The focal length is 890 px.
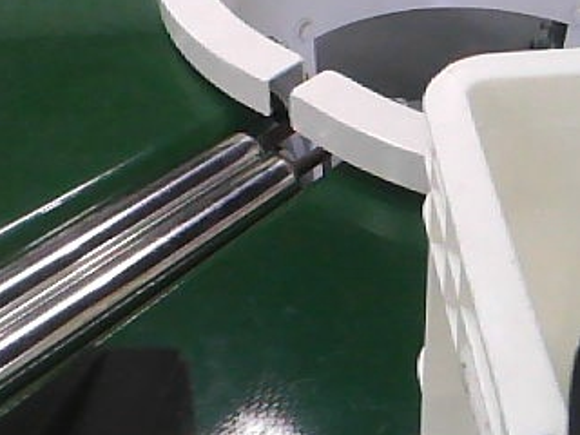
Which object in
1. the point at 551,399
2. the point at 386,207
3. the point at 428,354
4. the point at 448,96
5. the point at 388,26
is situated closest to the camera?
the point at 551,399

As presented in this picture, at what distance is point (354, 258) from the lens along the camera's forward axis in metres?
0.544

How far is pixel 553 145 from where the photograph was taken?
0.305 metres

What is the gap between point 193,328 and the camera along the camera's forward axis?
51.6 centimetres

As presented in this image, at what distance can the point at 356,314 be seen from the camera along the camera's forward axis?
511 mm

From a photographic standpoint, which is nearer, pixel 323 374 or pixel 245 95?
pixel 323 374

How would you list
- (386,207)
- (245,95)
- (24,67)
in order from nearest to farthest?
(386,207)
(245,95)
(24,67)

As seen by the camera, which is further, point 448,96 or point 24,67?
point 24,67

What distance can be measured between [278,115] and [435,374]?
32.0cm

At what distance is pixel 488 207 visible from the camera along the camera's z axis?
0.246 meters

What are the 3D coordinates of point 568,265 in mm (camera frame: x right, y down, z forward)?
(109, 19, 343)

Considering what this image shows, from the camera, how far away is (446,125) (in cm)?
27.3

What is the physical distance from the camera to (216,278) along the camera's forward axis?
0.543 m

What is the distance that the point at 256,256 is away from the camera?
0.553 meters

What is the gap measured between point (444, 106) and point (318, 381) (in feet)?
0.781

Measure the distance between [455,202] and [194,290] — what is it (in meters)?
0.309

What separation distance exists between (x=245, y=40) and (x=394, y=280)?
231 millimetres

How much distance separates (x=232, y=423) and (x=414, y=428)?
0.093 meters

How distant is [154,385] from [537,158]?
0.227 meters

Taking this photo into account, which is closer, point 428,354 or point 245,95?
point 428,354

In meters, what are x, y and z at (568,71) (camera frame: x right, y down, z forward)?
(0.093, -0.049, 0.289)

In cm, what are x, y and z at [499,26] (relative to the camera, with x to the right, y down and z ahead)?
(25.8, -23.7, 107.9)

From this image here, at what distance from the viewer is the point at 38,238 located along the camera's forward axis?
0.584 metres
